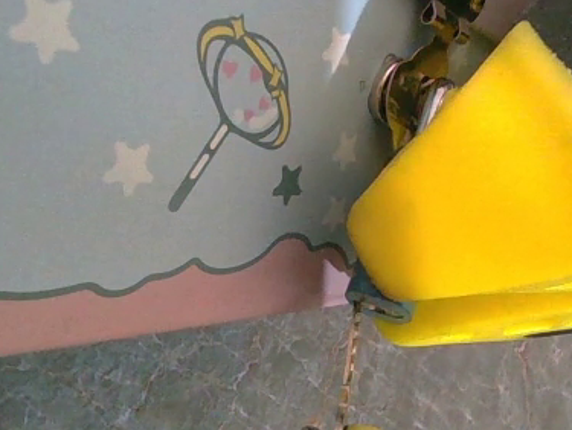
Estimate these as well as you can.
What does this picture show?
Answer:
It shows a pale blue-grey surface printed with stars, a wand-like shape with hearts and a wavy pink border, with a bright yellow piece and some metal parts on the right and a grey veined surface below.
Please report the distance between the lens and the spot at (81, 63). Answer in cm. Answer in a sentence.
Answer:
The camera depth at the spot at (81, 63) is 6.8 cm.
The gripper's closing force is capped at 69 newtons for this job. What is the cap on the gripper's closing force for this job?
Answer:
The closing force is capped at 69 newtons.
Which has the larger distance to the camera, the spot at (319, 383) or the point near (372, 308)? Answer in a sentence.
Answer:
For the spot at (319, 383) versus the point near (372, 308), the deeper object is the spot at (319, 383).
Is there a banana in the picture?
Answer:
No, there is no banana in the picture.
Measure the spot at (319, 383) to the point near (372, 308), straight line. Answer in cm. Answer in a sentence.
Answer:
distance from the spot at (319, 383) to the point near (372, 308) is roughly 13.0 cm
